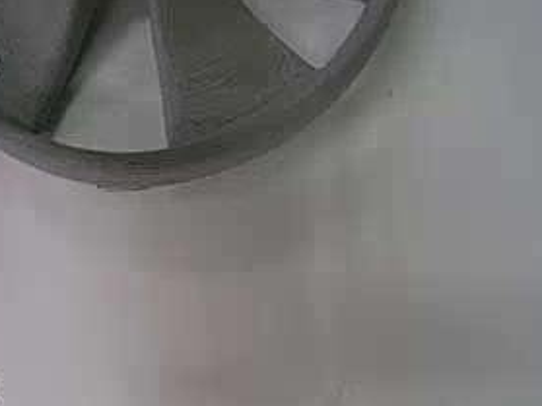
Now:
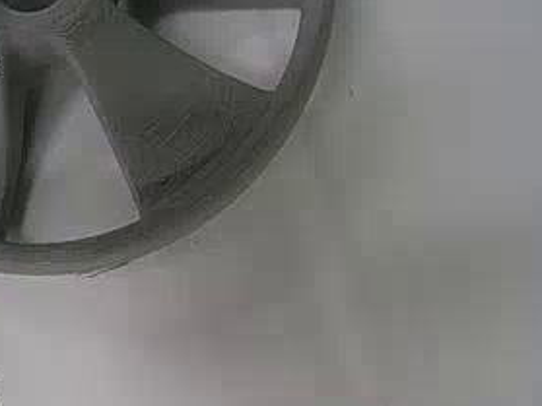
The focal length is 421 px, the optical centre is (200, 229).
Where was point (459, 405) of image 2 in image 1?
[404, 400]
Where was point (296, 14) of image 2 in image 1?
[361, 6]
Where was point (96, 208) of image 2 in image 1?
[128, 133]
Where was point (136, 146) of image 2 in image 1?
[182, 84]
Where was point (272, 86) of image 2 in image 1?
[320, 64]
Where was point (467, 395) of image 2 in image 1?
[413, 394]
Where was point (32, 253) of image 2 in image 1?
[62, 152]
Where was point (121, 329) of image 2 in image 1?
[120, 249]
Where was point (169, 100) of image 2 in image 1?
[224, 50]
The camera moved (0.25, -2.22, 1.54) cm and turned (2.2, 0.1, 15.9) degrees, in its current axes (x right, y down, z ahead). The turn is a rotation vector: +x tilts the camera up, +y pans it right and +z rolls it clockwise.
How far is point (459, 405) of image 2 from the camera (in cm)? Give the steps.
Match in image 1: (404, 400)
Lens distortion: small
Corrected for the turn = (404, 400) rotated by (-2.2, -0.1, -15.9) degrees = (448, 355)
Shift in y = 355 - 405 = -50 px
Pixels from centre = 355 - 229 = 126 px
Depth = (focal length × move down - pixels from centre × move ahead) / shift = (421 × (-2.22) - 126 × 1.54) / (-50) = (-934.62 - 194.04) / (-50) = -1128.66 / (-50) = 22.6 cm
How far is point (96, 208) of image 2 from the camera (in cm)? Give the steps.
Match in image 1: (128, 133)
Lens distortion: small
Corrected for the turn = (128, 133) rotated by (-2.2, -0.1, -15.9) degrees = (107, 173)
Shift in y = 173 - 208 = -35 px
Pixels from centre = 173 - 229 = -56 px
Depth = (focal length × move down - pixels from centre × move ahead) / shift = (421 × (-2.22) - (-56) × 1.54) / (-35) = (-934.62 - (-86.24)) / (-35) = -848.38 / (-35) = 24.2 cm
